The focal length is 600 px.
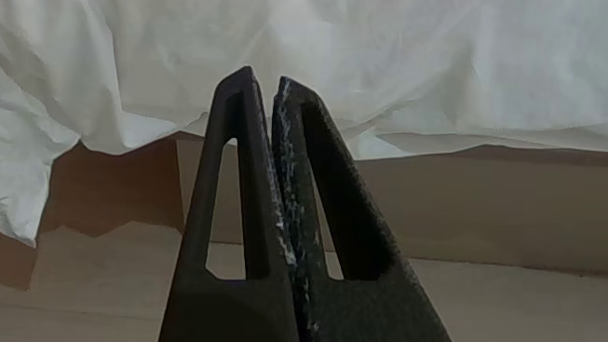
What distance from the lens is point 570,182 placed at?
749mm

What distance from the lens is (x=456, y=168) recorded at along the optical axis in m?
0.739

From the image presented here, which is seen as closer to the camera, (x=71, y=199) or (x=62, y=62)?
(x=62, y=62)

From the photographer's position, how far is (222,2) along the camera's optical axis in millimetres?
459

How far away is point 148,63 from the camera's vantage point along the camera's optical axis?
1.625 feet

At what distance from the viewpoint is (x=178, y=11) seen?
0.465 m

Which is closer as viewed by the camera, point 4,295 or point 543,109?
point 543,109

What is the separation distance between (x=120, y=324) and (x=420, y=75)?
51.0cm

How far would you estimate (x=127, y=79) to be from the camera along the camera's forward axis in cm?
50.9

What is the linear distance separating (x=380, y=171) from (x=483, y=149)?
0.121m

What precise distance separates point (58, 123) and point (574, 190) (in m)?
0.595

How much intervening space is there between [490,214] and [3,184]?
584mm

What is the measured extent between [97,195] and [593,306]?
28.09 inches

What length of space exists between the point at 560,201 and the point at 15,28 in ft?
2.126

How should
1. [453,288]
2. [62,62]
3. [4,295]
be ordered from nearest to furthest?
[62,62] → [4,295] → [453,288]

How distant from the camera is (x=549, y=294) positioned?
34.53 inches

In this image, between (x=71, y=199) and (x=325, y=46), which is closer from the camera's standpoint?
(x=325, y=46)

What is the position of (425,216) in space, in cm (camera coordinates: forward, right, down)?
(82.0, 15.5, 5.8)

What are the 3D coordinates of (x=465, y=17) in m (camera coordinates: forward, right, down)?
(0.469, 0.121, -0.118)

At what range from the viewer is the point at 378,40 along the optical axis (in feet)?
1.584

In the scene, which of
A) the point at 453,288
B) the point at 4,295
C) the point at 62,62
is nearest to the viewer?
the point at 62,62

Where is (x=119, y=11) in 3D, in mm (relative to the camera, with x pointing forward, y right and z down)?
(468, -150, -129)

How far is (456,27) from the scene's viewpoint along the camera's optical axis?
1.553 feet
